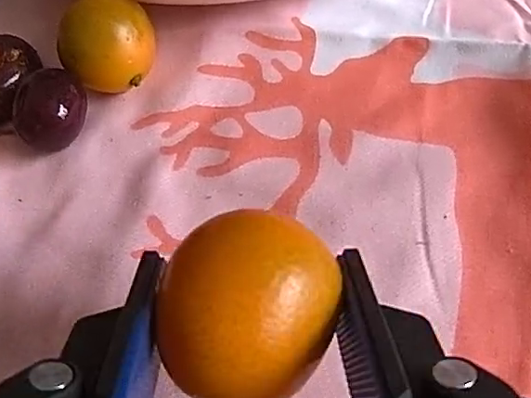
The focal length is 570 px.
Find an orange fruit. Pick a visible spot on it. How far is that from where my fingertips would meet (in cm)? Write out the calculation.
Where the fingertips would meet: pixel (260, 281), depth: about 12.9 cm
Orange fruit: pixel (250, 289), depth: about 9.7 cm
Forward = object depth - fingertip depth = 9.7 - 12.9 = -3.2 cm
Right of the fingertips: about -0.2 cm
Down from the fingertips: about -0.8 cm
Distance = sqrt(forward^2 + right^2 + down^2) = sqrt((-3.2)^2 + (-0.2)^2 + (-0.8)^2) = 3.3 cm
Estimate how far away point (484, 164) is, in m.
0.170
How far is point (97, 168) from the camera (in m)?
0.195
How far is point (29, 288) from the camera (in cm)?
16.9
